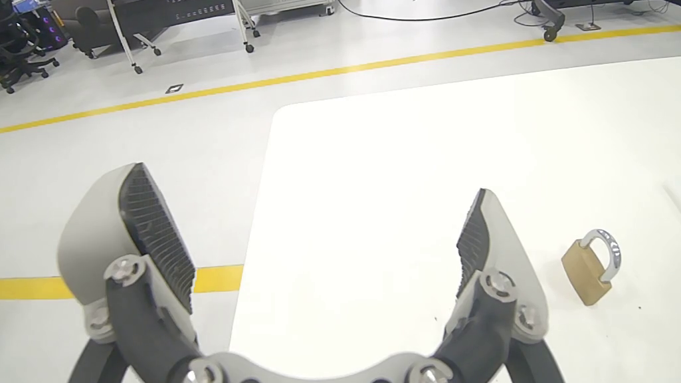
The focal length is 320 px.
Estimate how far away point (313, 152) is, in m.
0.442
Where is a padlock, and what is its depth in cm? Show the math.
Position in the image: (587, 274)
Opposite edges: (578, 239), (610, 288)
Size in the image = sqrt((610 - 578)**2 + (288 - 239)**2) = 59 px
Actual size ~ 4.3 cm
Depth = focal length * actual size / size in the image = 320 * 4.3 / 59 = 23.3 cm
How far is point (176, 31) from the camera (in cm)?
349.1
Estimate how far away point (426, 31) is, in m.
2.428
